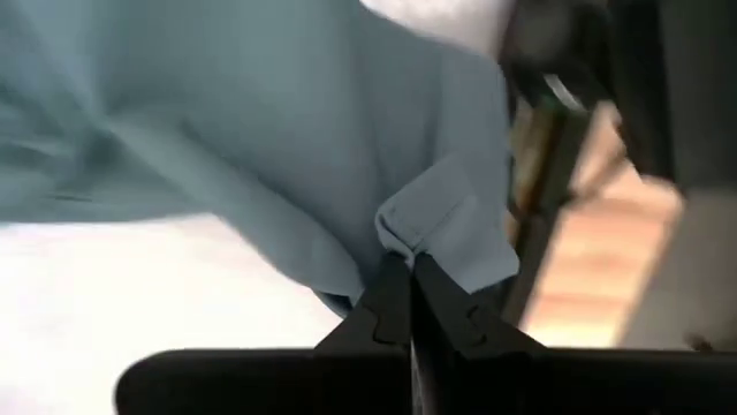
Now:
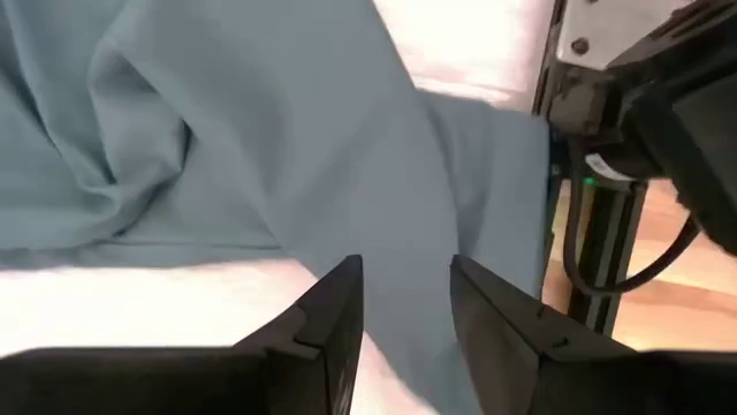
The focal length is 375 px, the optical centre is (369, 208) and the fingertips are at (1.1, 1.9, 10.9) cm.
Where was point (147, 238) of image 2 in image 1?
[104, 188]
